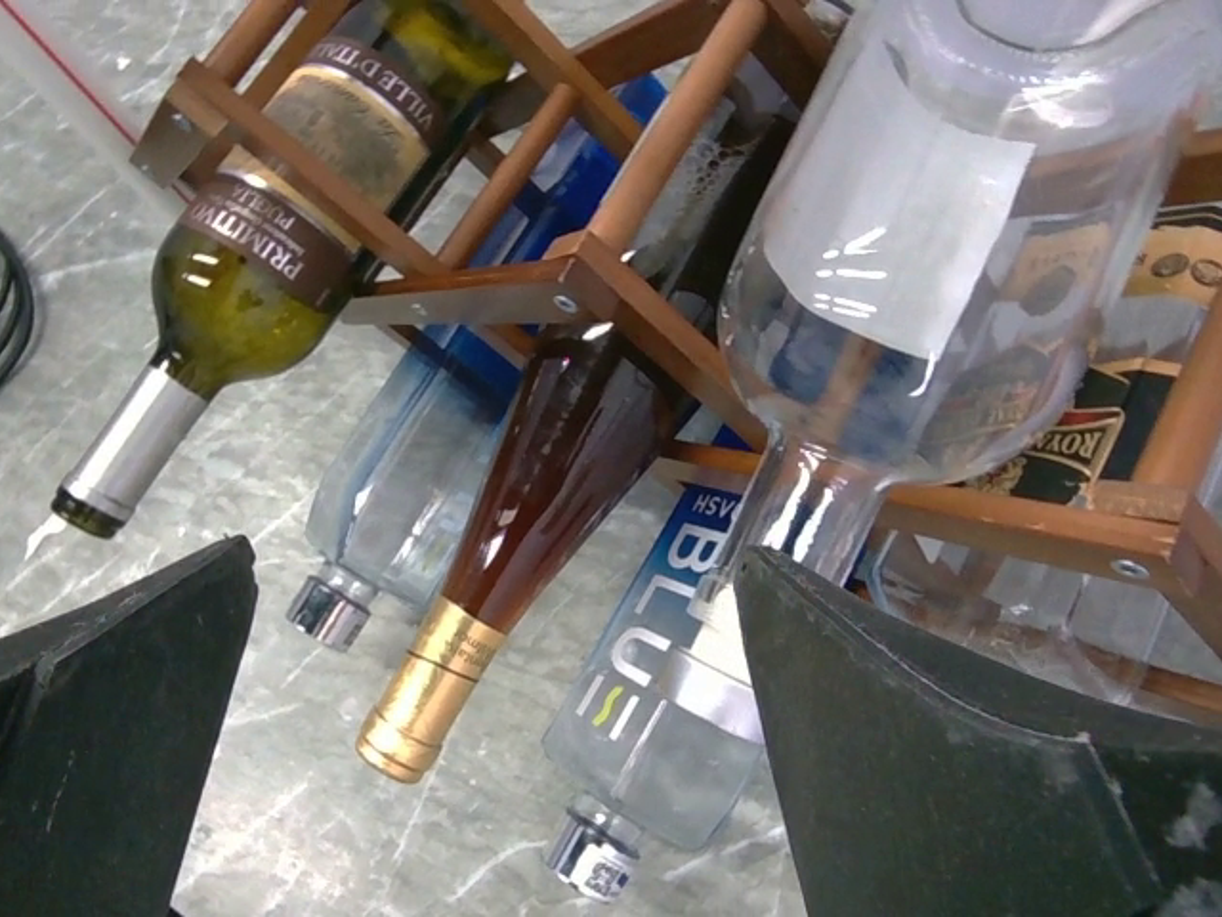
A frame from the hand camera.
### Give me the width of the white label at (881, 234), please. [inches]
approximately 2.0 in

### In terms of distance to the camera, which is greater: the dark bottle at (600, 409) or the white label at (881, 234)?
the dark bottle

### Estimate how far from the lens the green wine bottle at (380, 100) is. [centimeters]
approximately 33.1 cm

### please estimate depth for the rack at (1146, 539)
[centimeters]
approximately 18.2 cm

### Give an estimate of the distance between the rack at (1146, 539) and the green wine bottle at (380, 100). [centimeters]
approximately 29.4 cm

